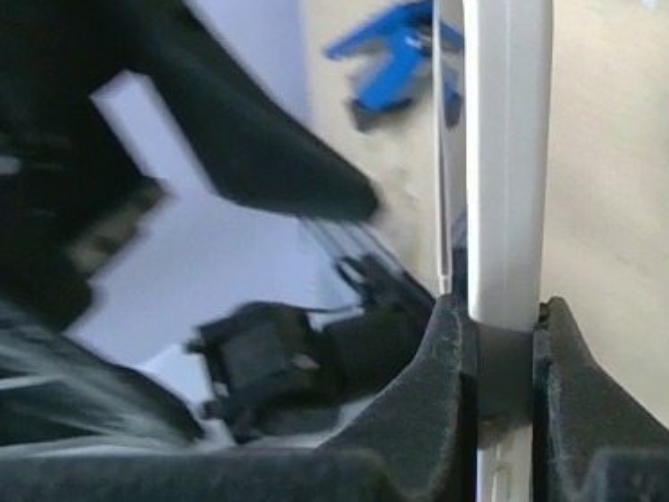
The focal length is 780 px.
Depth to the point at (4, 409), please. 22.5 cm
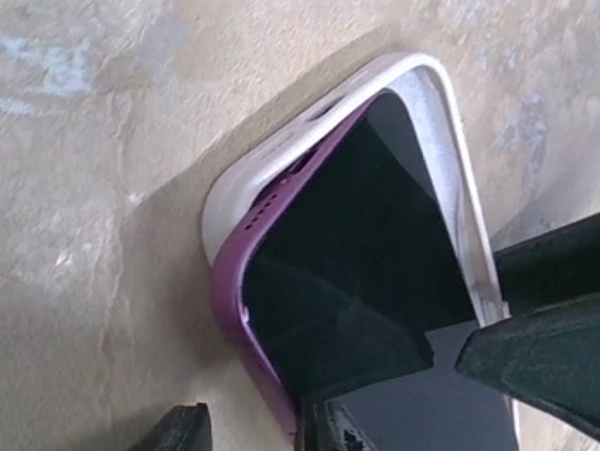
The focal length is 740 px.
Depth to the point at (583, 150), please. 26.3 cm
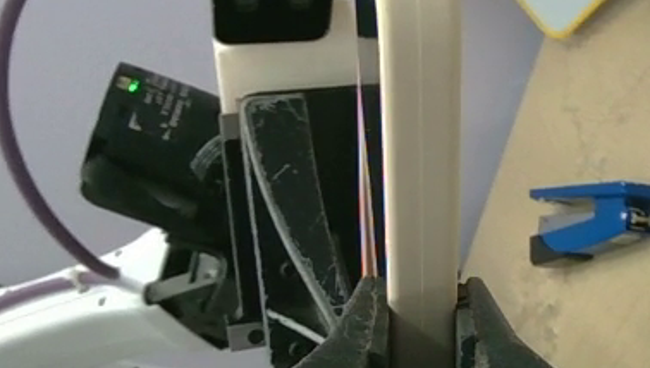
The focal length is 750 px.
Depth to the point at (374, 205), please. 24.4 cm
